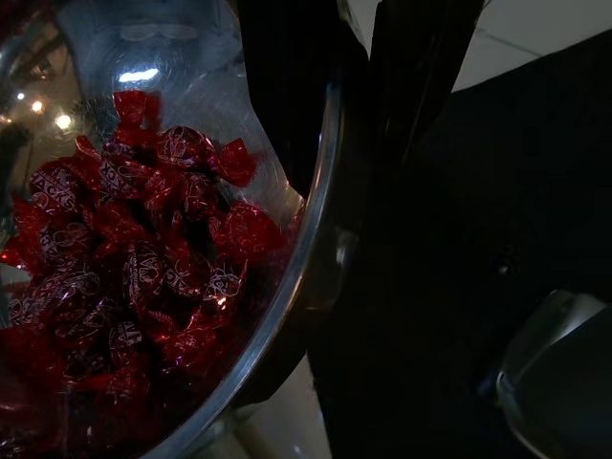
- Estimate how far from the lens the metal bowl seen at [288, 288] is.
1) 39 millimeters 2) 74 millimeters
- 2
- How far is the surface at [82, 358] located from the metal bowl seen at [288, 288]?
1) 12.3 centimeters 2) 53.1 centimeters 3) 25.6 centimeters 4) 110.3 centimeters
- 1
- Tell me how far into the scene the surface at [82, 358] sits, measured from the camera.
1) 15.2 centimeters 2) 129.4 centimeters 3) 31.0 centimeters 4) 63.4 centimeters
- 1
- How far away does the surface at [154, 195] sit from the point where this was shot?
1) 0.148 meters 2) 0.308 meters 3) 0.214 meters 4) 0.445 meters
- 1
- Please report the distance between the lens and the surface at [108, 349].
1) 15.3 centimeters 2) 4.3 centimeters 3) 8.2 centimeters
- 1
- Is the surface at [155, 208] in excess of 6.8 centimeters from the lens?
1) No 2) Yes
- 2
